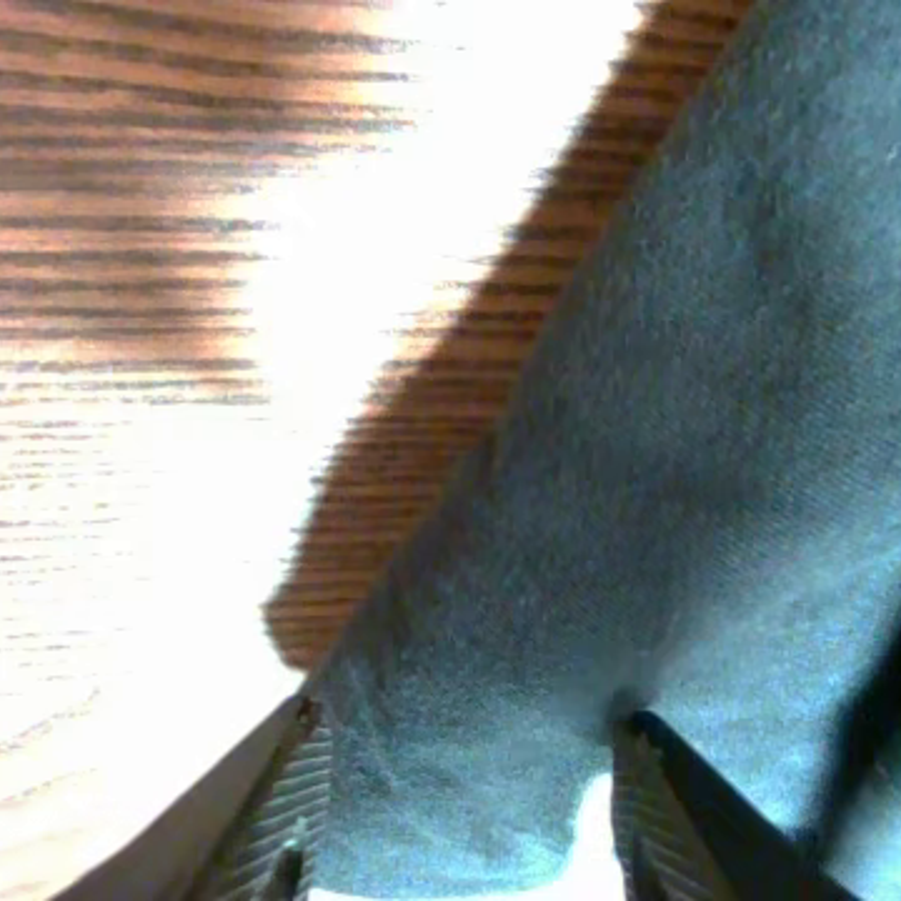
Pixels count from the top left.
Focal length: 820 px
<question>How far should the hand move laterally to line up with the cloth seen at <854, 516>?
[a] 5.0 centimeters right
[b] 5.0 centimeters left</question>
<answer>a</answer>
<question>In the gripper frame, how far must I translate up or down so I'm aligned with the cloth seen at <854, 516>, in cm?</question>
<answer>1.8 centimeters up</answer>
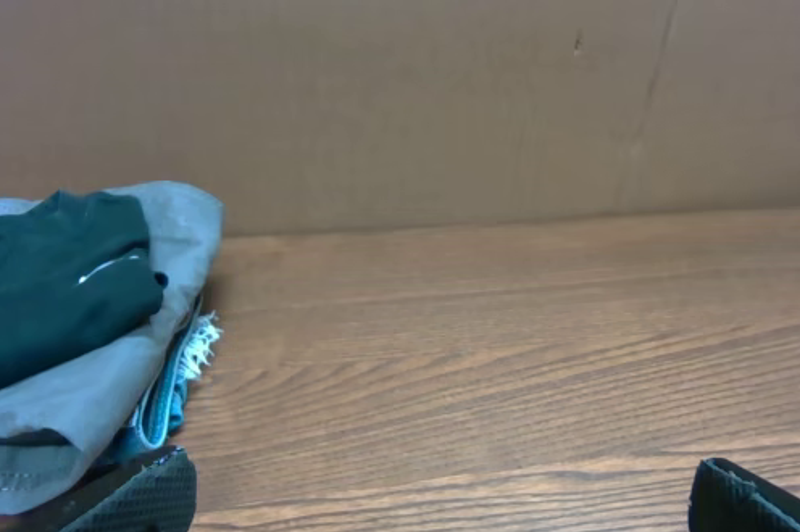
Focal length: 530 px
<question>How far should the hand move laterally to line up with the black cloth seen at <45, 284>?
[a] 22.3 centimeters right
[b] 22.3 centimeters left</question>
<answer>b</answer>
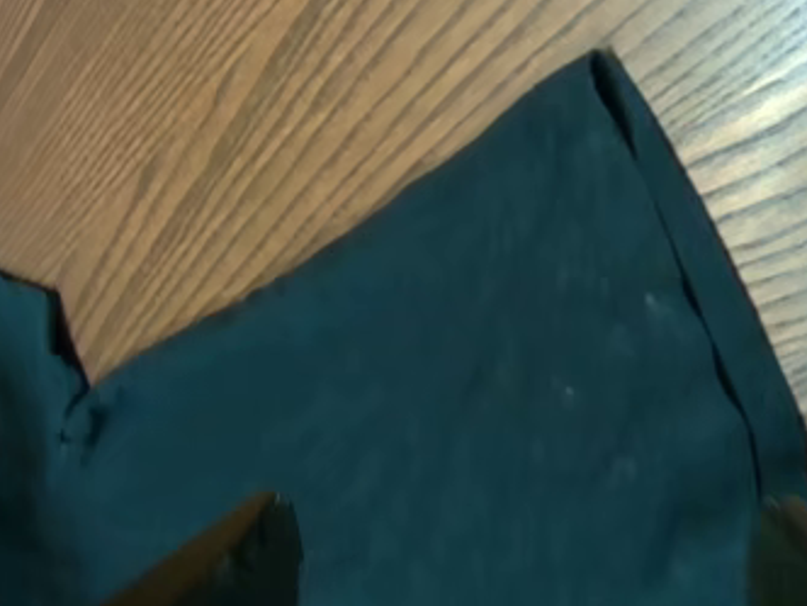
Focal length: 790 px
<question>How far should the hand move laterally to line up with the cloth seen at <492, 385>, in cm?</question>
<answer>1.1 centimeters left</answer>
